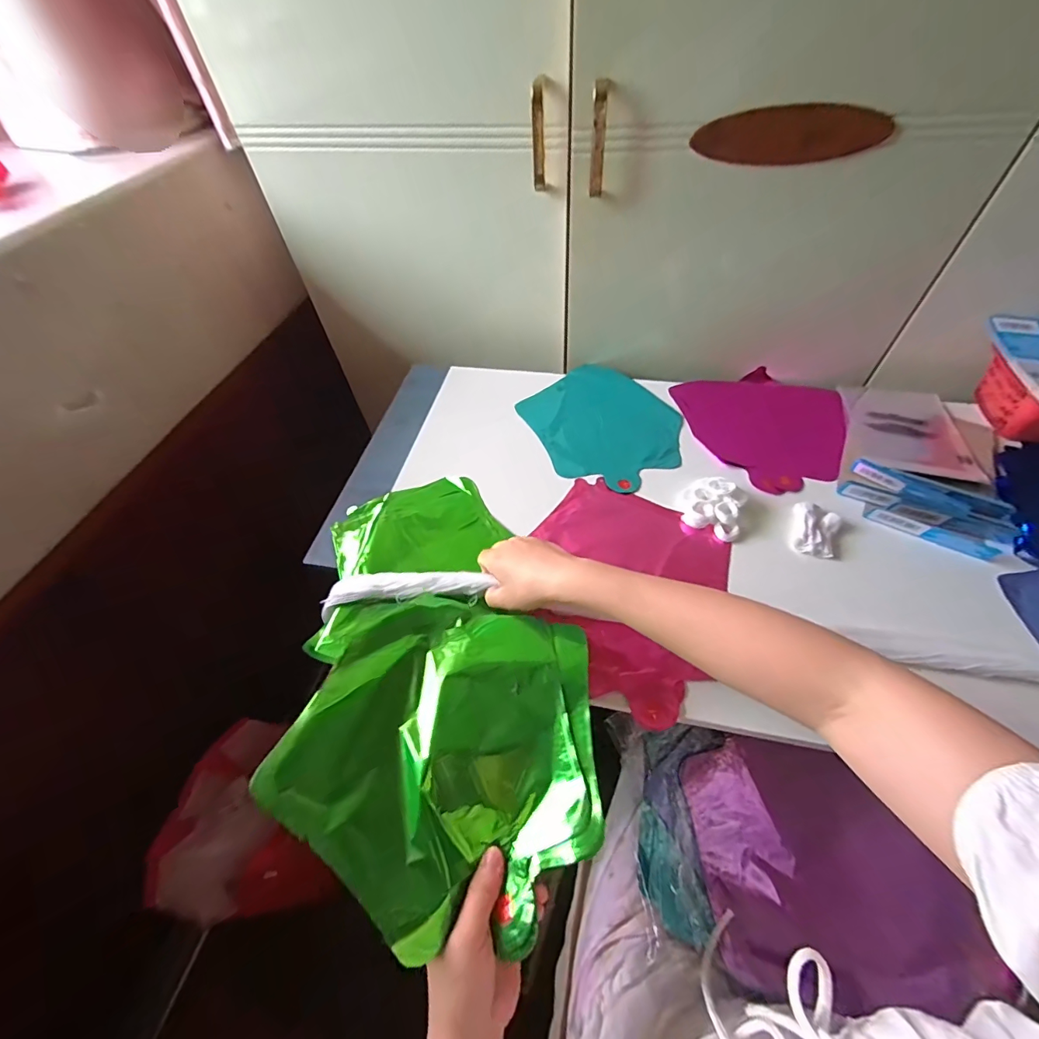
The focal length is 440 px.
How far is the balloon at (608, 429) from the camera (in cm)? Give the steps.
Edge pixels: (556, 473), (671, 406)
Physical size ≈ 18.6 cm
Size in pixels = √((671 - 556)² + (473 - 406)²) = 133 px
Distance = focal length × physical size / size in pixels = 440 × 18.6 / 133 = 61.5 cm
